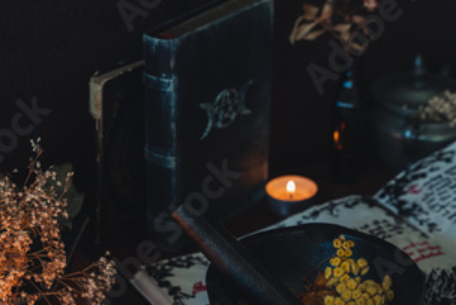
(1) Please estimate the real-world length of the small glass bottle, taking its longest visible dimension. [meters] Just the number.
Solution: 0.090
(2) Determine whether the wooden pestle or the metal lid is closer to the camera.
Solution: wooden pestle
